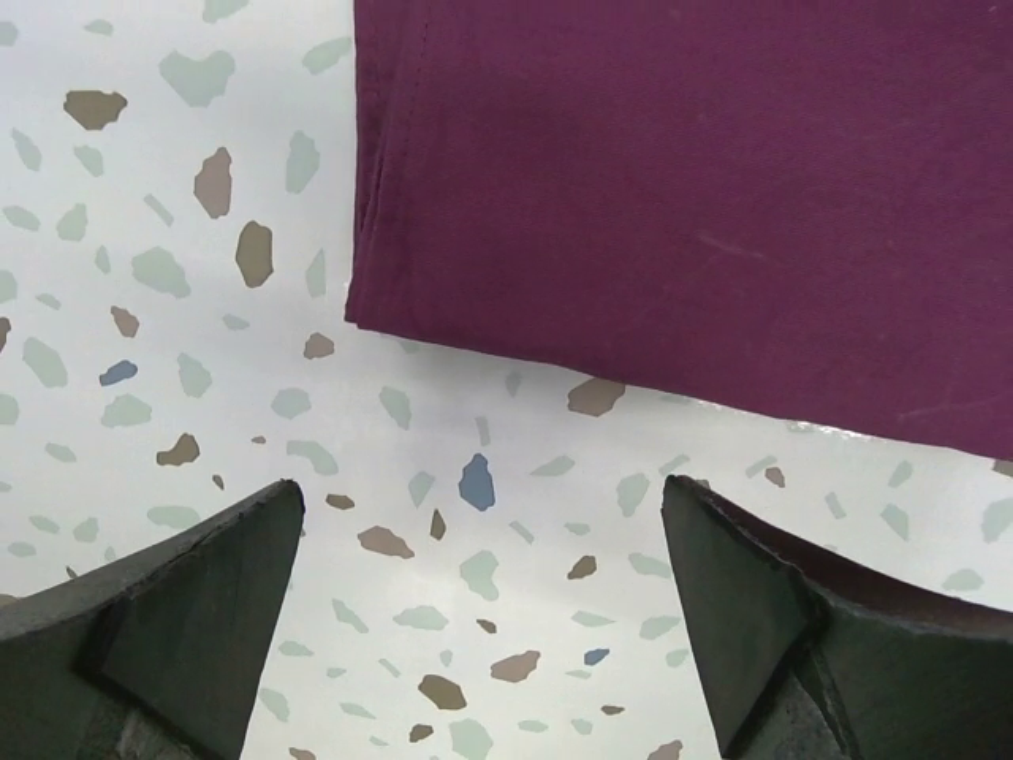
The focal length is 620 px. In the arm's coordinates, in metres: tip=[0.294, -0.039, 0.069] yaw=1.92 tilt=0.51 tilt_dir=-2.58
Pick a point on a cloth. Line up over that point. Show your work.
Cloth: pixel (725, 201)
Spot straight below the gripper: (509, 404)
Offset right in the image ≈ 0.061 m
Offset up in the image ≈ 0.064 m
Image right, in the arm's axes = (cos(yaw), sin(yaw)) = (cos(1.92), sin(1.92)) = (-0.342, 0.940)
Image up, in the arm's axes = (-sin(yaw), cos(yaw)) = (-0.940, -0.342)
Move = offset right × image right + offset up × image up = 0.061 × (-0.342, 0.940) + 0.064 × (-0.940, -0.342) = (-0.081, 0.035) m
Target = tip + move = (0.294, -0.039) + (-0.081, 0.035) = (0.213, -0.004) m
Distance to move = √((-0.081)² + 0.035²) = 0.088 m
Lined up before the move (within 0.02 m)? 0.088 ≥ 0.02, so no
